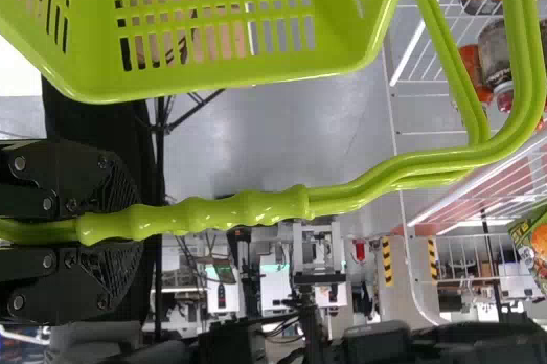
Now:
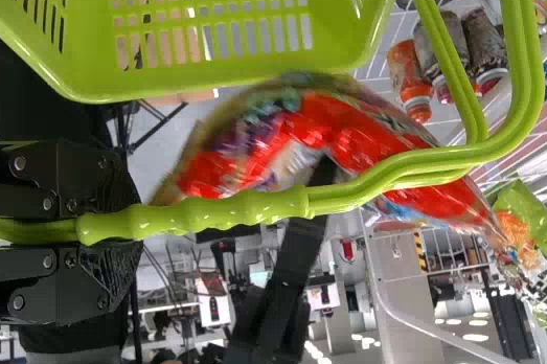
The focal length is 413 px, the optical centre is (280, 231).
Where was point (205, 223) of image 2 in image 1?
moved
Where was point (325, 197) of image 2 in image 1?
moved
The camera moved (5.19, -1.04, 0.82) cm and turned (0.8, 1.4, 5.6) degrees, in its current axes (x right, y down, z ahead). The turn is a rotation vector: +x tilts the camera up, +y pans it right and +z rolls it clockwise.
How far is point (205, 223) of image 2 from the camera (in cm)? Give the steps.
In image 1: it moved, so can't triangulate
Estimated depth ≈ 14.1 cm
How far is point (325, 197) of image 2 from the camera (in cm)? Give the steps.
In image 1: it moved, so can't triangulate
Estimated depth ≈ 14.5 cm
